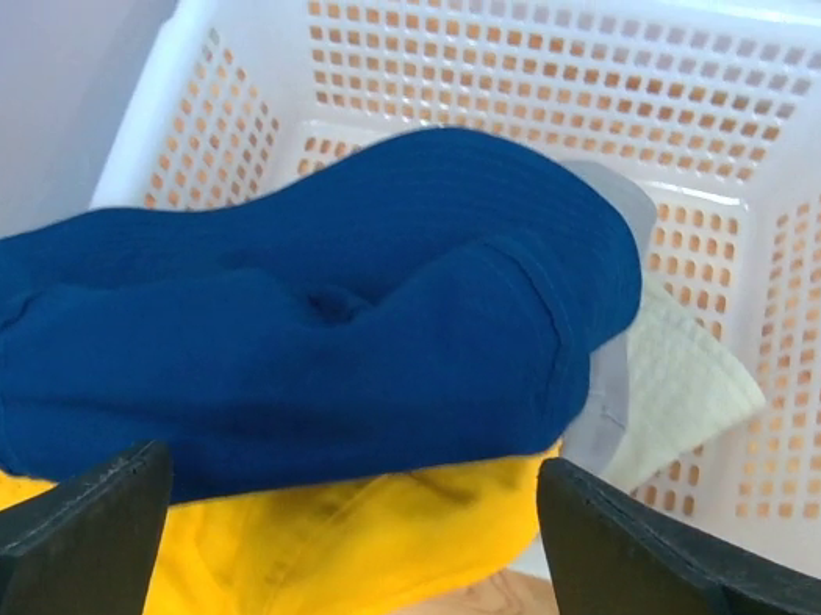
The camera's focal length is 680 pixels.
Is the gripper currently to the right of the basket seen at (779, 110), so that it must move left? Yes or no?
No

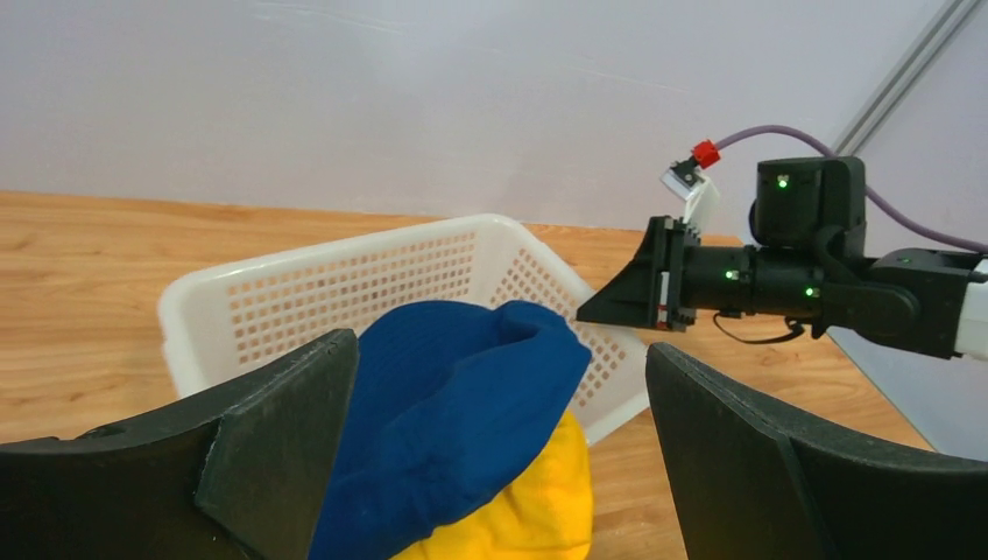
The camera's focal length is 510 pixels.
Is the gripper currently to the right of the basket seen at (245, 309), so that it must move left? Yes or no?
Yes

